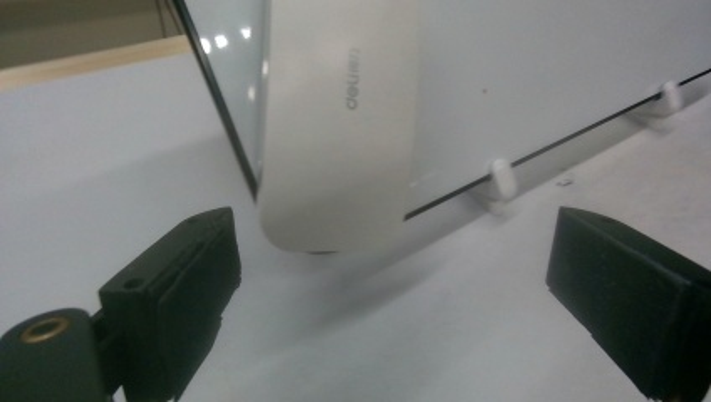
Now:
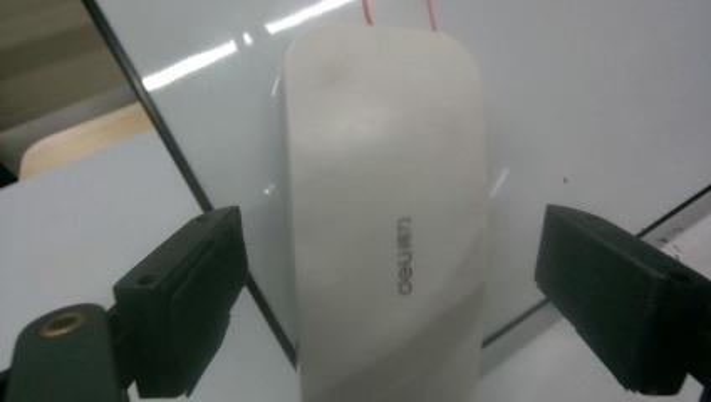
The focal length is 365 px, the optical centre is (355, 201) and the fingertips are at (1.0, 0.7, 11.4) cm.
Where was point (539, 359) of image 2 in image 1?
[461, 242]
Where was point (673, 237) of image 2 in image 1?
[576, 164]
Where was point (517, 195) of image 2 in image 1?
[444, 99]
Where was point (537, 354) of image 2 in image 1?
[459, 239]
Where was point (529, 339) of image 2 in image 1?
[450, 229]
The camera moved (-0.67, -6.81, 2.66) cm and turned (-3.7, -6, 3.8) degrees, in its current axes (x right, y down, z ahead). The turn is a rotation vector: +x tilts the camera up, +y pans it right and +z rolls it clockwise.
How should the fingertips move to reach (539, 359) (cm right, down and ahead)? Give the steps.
Same point in image 1: (461, 242)
Lens distortion: small
With the camera's turn undone = (461, 242) rotated by (3.7, 6, -3.8) degrees = (505, 211)
Disparity in y = 211 - 359 = -148 px
Pixels from centre = 211 - 201 = 10 px
Depth = (focal length * move down - pixels from centre * move ahead) / disparity = (365 * (-6.81) - 10 * 2.66) / (-148) = (-2485.65 - 26.6) / (-148) = -2512.25 / (-148) = 17.0 cm
Right of the camera = (x - centre x) * depth / focal length = (539 - 355) * 17.0 / 365 = 8.6 cm
Down from the camera = (y - centre y) * depth / focal length = (359 - 201) * 17.0 / 365 = 7.4 cm
From the fingertips = (right, down, depth) - fingertips = (8.6, 7.4, 17.0) - (1.0, 0.7, 11.4) = (7.6, 6.7, 5.6) cm
Would closing now pinch that exact spot? no
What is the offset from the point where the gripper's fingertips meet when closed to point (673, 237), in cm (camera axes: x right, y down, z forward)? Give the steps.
Same point in image 1: (576, 164)
Lens distortion: small
With the camera's turn undone = (576, 164) rotated by (3.7, 6, -3.8) degrees = (631, 119)
Disparity in y = 119 - 237 = -118 px
Pixels from centre = 119 - 201 = -82 px
Depth = (focal length * move down - pixels from centre * move ahead) / disparity = (365 * (-6.81) - (-82) * 2.66) / (-118) = (-2485.65 - (-218.12)) / (-118) = -2267.53 / (-118) = 19.2 cm
Right of the camera: about 16.9 cm
Down from the camera: about 1.9 cm
From the fingertips = (right, down, depth) - fingertips = (16.9, 1.9, 19.2) - (1.0, 0.7, 11.4) = (15.9, 1.2, 7.8) cm
Would closing now pinch that exact spot? no
